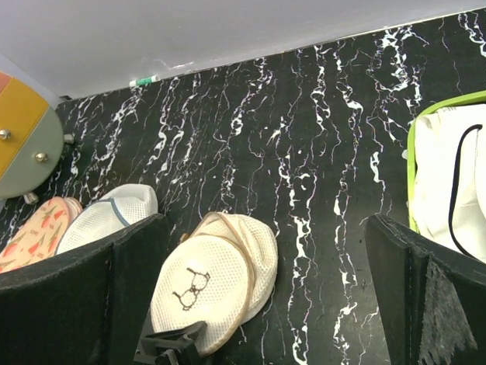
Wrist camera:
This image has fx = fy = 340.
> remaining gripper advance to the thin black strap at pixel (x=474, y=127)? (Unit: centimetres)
14.0
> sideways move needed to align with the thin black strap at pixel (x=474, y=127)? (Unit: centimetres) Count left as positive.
-17.8
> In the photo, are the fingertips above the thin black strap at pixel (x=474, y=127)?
no
